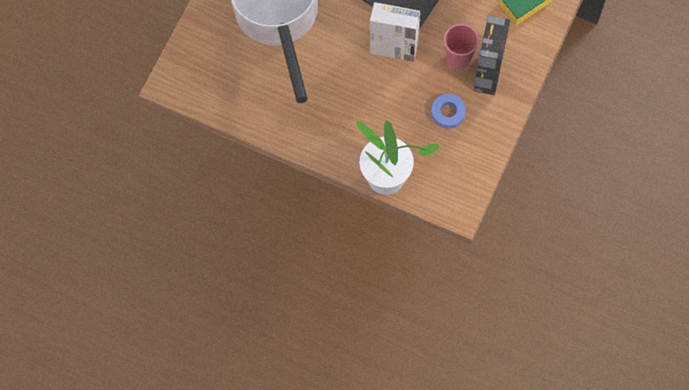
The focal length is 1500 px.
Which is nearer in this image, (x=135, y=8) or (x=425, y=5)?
(x=425, y=5)

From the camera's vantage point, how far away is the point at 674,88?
3.83m

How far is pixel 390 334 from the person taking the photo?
364.7 centimetres

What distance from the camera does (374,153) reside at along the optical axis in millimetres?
2774

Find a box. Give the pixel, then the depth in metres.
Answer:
[394,32], 2.812 metres

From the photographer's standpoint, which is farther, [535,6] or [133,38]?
[133,38]

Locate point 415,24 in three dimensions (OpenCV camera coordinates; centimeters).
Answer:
(13.2, -31.6, 278.2)

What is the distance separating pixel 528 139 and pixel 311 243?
0.61 m

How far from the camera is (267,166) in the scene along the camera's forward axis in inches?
149.08

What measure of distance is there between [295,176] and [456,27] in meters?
1.02

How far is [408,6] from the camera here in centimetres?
294.9

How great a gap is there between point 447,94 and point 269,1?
1.327 ft

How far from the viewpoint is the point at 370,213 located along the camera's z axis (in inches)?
147.35

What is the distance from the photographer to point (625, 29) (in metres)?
3.88

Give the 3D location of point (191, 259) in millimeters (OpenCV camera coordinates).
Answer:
(-380, 160, 3715)

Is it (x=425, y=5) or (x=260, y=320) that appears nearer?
(x=425, y=5)

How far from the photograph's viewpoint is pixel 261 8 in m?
2.96

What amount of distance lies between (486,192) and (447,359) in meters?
0.88
